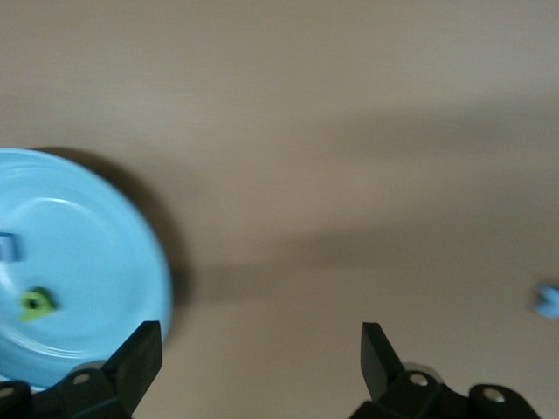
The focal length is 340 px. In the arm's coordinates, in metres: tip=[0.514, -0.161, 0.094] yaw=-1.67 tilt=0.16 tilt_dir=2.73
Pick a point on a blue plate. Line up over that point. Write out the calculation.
Blue plate: pixel (80, 250)
Going straight down, the gripper lands at: (275, 261)
Offset right in the image ≈ -0.153 m
Offset up in the image ≈ 0.012 m
Image right, in the arm's axes = (cos(yaw), sin(yaw)) = (cos(-1.67), sin(-1.67)) = (-0.099, -0.995)
Image up, in the arm's axes = (-sin(yaw), cos(yaw)) = (0.995, -0.099)
Move = offset right × image right + offset up × image up = -0.153 × (-0.099, -0.995) + 0.012 × (0.995, -0.099) = (0.027, 0.151) m
New position = tip + move = (0.514, -0.161) + (0.027, 0.151) = (0.541, -0.010) m
Length of the move = √(0.027² + 0.151²) = 0.153 m
Lined up before the move (within 0.02 m)? 0.153 ≥ 0.02, so no
